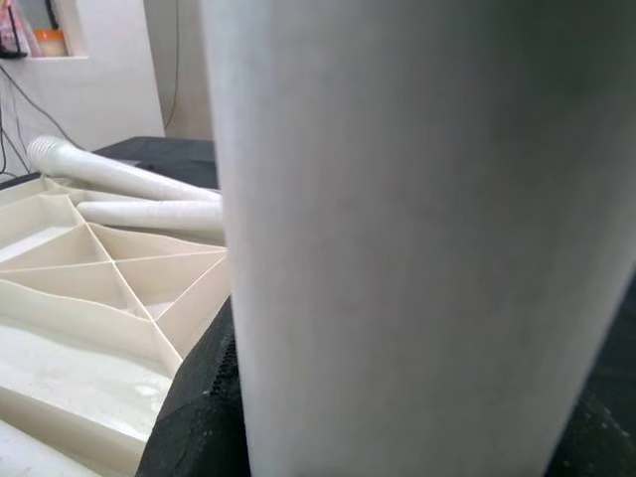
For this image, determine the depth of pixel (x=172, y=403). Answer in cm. Roughly 6.2 cm.
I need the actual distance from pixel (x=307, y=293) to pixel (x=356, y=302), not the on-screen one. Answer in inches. Straight line: 0.3 in.
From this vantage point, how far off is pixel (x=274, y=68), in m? Pixel (x=274, y=68) sits about 0.046 m away.
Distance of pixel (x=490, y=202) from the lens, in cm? Maybe 4.6 cm.
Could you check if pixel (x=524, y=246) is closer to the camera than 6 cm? yes
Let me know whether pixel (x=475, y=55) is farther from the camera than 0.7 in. yes
